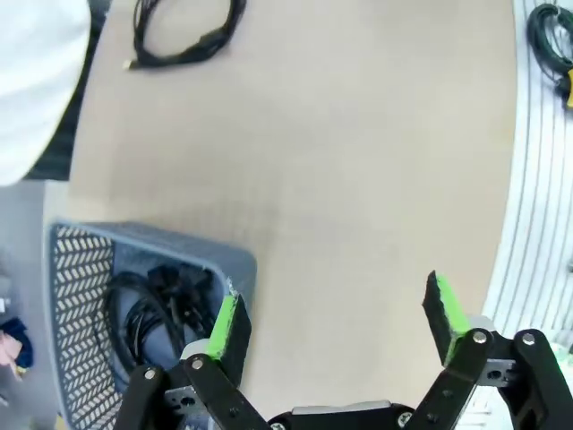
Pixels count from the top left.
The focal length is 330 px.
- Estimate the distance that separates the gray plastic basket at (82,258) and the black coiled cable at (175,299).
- I get 13.1 cm.
